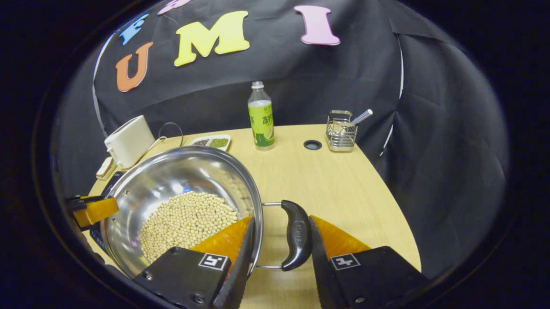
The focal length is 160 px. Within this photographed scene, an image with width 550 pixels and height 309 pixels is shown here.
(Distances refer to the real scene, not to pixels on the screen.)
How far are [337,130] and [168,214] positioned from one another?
1.416ft

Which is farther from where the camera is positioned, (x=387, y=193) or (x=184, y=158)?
(x=387, y=193)

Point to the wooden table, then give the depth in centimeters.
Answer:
[335,189], 30.1 centimeters

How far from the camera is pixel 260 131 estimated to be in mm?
411

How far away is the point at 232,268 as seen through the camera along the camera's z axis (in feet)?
0.197

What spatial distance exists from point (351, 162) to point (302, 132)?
0.716 feet

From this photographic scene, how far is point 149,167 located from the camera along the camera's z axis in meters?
0.204

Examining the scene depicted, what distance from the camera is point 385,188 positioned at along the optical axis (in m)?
0.275

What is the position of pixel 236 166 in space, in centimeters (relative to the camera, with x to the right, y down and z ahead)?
(-4.8, 1.7, 18.5)

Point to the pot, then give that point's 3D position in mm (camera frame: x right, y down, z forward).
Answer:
(177, 174), at (-169, 38, 226)

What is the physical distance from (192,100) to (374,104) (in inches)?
34.51

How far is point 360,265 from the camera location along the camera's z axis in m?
0.050

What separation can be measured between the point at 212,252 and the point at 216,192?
0.503ft

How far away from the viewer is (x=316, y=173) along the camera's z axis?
0.347 m

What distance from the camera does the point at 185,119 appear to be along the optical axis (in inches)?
25.32

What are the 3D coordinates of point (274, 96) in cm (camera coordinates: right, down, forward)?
(-0.2, -28.3, 62.0)

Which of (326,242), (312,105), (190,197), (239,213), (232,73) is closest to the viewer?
(326,242)

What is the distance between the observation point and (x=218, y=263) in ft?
0.189

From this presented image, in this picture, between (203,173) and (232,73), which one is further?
(232,73)
